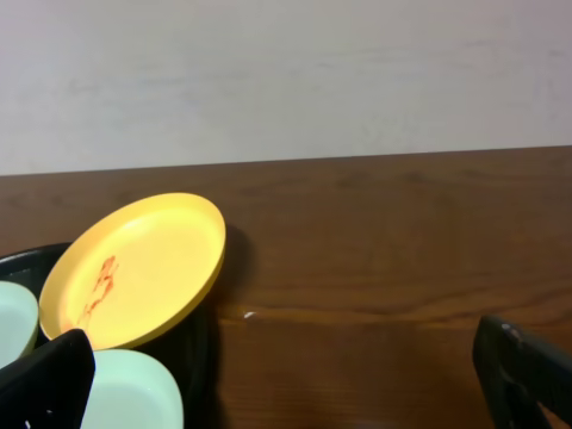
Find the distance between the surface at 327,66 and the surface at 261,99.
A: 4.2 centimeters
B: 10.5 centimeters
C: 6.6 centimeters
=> B
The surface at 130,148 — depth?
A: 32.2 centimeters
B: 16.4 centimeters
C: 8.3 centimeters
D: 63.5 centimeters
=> D
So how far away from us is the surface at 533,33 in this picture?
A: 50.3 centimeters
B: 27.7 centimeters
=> A
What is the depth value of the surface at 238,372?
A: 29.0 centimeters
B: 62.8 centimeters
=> A
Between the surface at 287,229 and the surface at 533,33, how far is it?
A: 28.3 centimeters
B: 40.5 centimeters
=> B
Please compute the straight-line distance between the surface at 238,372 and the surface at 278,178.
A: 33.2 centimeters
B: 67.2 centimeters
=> A
